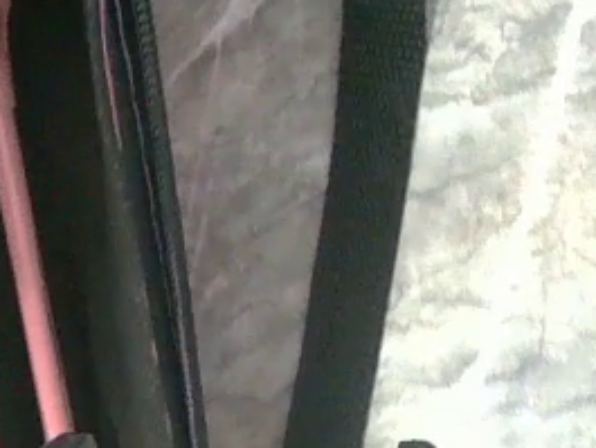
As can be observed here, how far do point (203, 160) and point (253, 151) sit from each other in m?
0.01

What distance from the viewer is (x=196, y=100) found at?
9.25 inches

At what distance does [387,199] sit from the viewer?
0.692 ft

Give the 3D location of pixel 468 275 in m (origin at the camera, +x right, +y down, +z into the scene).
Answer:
(0.035, 0.011, 0.202)

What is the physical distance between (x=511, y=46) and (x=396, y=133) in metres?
0.03

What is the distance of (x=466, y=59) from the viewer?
0.20m

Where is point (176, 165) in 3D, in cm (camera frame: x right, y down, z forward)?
(-3.0, -1.4, 23.9)

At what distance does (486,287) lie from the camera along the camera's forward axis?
0.20m

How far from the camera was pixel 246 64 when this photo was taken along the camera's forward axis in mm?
228

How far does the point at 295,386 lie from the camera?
0.733 ft

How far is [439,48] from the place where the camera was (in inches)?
8.04

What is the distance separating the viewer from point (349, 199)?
0.707 ft

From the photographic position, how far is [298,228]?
0.22 m

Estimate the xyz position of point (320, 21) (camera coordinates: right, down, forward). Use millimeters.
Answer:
(5, -43, 218)
